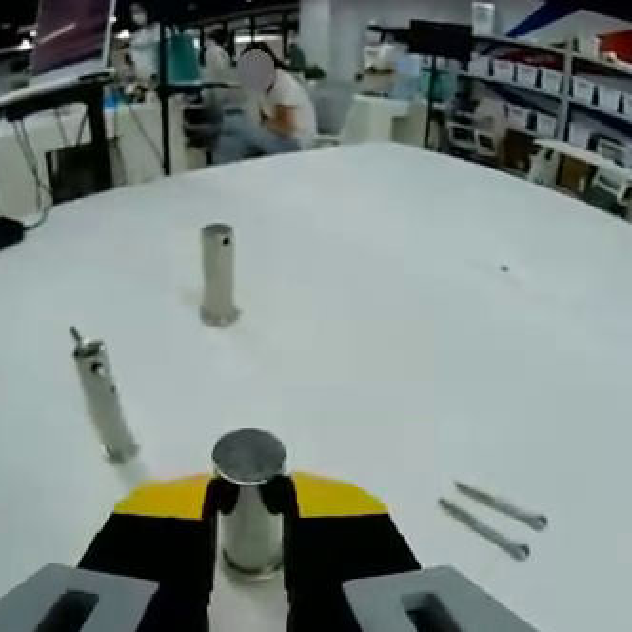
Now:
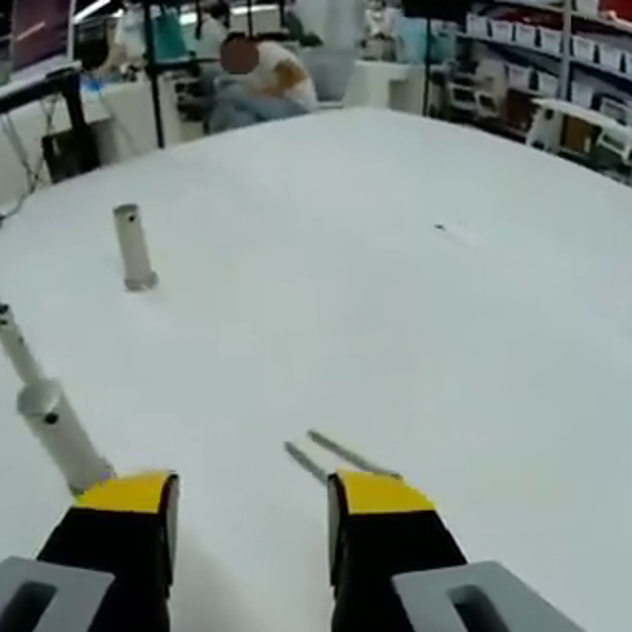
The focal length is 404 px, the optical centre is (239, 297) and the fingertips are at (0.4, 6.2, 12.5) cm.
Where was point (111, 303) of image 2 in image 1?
[190, 337]
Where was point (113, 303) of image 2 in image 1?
[192, 337]
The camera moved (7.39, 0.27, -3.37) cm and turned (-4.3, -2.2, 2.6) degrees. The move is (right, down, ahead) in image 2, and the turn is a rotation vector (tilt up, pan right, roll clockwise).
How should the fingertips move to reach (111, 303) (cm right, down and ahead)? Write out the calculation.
In image 1: (190, 337)
Lens distortion: small
With the camera's turn undone = (190, 337) rotated by (4.3, 2.2, -2.6) degrees = (207, 308)
Disparity in x = 207 - 111 = 96 px
Pixels from centre = 207 - 239 = -32 px
Depth = (focal length * move right - pixels from centre * move ahead) / disparity = (404 * 7.39 - (-32) * (-3.37)) / 96 = (2985.56 - 107.84) / 96 = 2877.72 / 96 = 30.0 cm
Right of the camera ~ -9.9 cm
Down from the camera ~ 0.4 cm
From the fingertips = (right, down, depth) - fingertips = (-9.9, 0.4, 30.0) - (0.4, 6.2, 12.5) = (-10.3, -5.8, 17.5) cm
Between the fingers? no
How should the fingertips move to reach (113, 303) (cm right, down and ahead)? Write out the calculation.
In image 1: (192, 337)
Lens distortion: small
With the camera's turn undone = (192, 337) rotated by (4.3, 2.2, -2.6) degrees = (209, 308)
Disparity in x = 209 - 113 = 96 px
Pixels from centre = 209 - 239 = -30 px
Depth = (focal length * move right - pixels from centre * move ahead) / disparity = (404 * 7.39 - (-30) * (-3.37)) / 96 = (2985.56 - 101.1) / 96 = 2884.46 / 96 = 30.0 cm
Right of the camera ~ -9.8 cm
Down from the camera ~ 0.4 cm
From the fingertips = (right, down, depth) - fingertips = (-9.8, 0.4, 30.0) - (0.4, 6.2, 12.5) = (-10.2, -5.8, 17.5) cm
Between the fingers? no
